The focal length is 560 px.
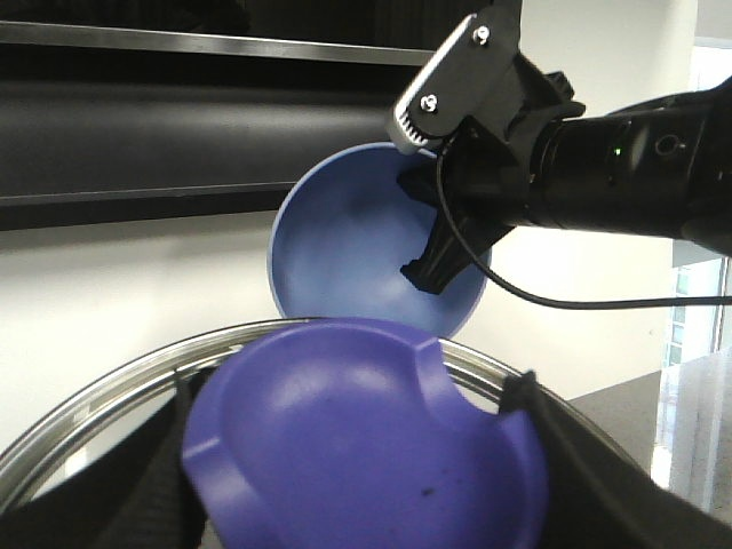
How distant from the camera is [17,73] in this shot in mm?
390

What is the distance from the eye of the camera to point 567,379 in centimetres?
76.3

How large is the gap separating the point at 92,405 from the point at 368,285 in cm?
21.7

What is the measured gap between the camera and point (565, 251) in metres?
0.719

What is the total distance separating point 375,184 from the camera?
35.6cm

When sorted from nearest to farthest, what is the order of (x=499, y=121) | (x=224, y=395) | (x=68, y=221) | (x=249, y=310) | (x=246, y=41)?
(x=224, y=395) → (x=499, y=121) → (x=68, y=221) → (x=246, y=41) → (x=249, y=310)

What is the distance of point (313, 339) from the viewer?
108 mm

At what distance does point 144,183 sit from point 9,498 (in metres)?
0.299

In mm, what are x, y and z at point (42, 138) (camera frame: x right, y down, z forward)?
(-226, -79, 398)

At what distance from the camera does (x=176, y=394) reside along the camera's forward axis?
100mm

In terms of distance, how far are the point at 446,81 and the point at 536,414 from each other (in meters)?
0.181

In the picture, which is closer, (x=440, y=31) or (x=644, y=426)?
(x=440, y=31)

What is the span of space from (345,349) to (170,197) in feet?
1.110

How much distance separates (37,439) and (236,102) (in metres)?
0.348

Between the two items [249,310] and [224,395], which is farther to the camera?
[249,310]

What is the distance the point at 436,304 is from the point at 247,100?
0.239 m

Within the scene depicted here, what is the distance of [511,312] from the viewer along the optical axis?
2.277ft

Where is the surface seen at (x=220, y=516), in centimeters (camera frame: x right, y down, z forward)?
(-2.1, 3.7, 8.0)

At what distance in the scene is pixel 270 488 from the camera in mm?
90

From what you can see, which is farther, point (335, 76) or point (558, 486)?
point (335, 76)

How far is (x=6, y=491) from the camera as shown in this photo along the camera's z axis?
15.6 centimetres

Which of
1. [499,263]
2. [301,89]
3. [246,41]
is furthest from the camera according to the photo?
[499,263]

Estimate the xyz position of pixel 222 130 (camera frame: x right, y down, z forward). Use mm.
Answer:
(-116, -97, 456)
